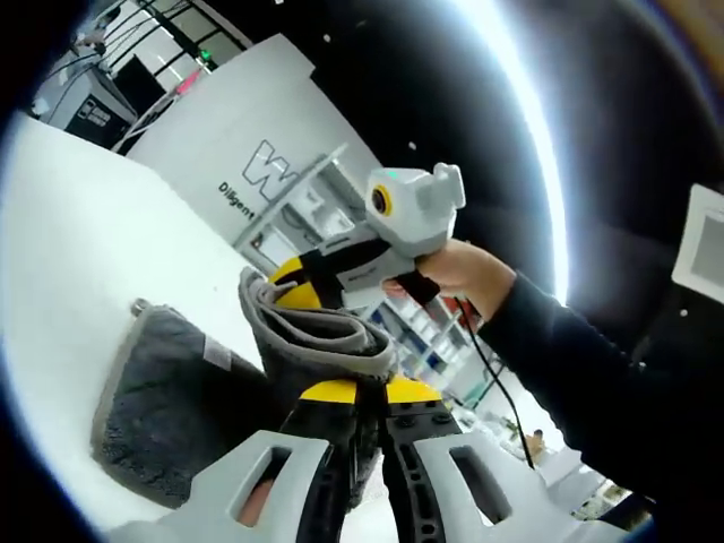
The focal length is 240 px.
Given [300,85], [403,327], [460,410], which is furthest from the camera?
[403,327]

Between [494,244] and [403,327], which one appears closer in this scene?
[494,244]

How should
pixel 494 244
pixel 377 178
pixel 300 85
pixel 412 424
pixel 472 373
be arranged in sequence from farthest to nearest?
1. pixel 472 373
2. pixel 494 244
3. pixel 300 85
4. pixel 377 178
5. pixel 412 424

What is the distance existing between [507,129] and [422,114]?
87.2 cm

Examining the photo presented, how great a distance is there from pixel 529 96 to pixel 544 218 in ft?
4.963

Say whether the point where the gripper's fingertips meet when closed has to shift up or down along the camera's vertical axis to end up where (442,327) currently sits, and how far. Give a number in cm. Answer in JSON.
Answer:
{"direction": "down", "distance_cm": 90.1}

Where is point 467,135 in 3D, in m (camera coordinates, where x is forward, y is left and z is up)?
(1.906, -0.983, 1.311)

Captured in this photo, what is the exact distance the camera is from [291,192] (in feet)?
6.340

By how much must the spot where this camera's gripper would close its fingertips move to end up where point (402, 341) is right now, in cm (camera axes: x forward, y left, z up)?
(402.4, -64.8, -121.1)

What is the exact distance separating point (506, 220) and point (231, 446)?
3050mm

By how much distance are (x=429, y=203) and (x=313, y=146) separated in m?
2.820

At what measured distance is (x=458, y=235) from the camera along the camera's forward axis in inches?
130.42

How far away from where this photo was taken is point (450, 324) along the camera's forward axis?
143.12 inches

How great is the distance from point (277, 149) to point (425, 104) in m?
1.654

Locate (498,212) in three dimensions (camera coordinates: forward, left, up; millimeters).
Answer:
(2478, -1565, 693)

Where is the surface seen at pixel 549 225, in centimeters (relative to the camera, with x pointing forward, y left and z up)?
(208.1, -205.1, 50.4)

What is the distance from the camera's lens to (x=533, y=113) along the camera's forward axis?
106.5cm

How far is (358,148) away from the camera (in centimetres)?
282.7

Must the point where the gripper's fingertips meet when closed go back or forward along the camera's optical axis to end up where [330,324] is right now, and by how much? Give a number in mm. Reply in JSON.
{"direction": "forward", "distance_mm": 23}

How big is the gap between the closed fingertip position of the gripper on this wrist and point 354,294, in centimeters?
8.0

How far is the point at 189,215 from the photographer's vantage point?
0.660 meters

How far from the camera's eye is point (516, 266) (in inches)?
117.71

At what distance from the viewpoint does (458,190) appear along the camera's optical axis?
182 millimetres

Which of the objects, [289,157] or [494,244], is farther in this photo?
[494,244]

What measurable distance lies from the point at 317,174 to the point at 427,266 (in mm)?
2672

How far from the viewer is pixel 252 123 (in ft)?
6.717

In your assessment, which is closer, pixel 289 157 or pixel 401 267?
pixel 401 267
